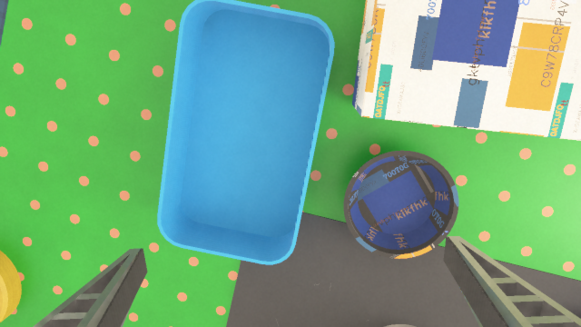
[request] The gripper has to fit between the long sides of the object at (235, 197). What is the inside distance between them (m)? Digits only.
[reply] 0.11
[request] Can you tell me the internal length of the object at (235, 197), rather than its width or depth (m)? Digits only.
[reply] 0.19
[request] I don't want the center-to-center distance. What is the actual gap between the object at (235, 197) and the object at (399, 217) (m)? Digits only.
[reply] 0.03
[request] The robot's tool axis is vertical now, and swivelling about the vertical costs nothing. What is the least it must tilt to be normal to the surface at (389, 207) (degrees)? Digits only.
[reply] 0
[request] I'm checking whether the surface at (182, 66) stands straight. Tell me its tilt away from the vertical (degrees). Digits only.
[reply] 1
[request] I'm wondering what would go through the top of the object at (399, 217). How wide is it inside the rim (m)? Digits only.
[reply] 0.08
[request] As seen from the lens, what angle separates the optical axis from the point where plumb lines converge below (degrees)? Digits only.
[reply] 14
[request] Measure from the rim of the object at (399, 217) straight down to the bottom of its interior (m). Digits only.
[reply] 0.02
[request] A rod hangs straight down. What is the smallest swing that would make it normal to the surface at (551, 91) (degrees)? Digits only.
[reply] 0
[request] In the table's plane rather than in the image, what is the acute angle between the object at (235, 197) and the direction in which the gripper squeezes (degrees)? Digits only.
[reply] 77
